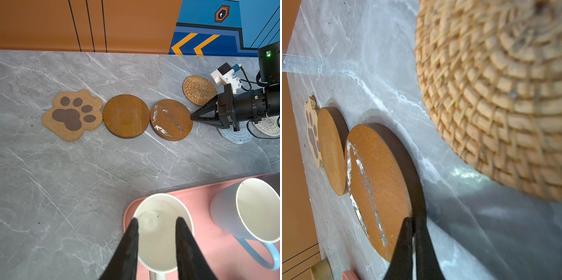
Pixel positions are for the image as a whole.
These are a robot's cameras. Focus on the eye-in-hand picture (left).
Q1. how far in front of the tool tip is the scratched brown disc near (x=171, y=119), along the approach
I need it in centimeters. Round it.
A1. Roughly 30 centimeters.

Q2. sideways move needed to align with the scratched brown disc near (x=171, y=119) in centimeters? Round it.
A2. For the scratched brown disc near (x=171, y=119): 4 centimeters right.

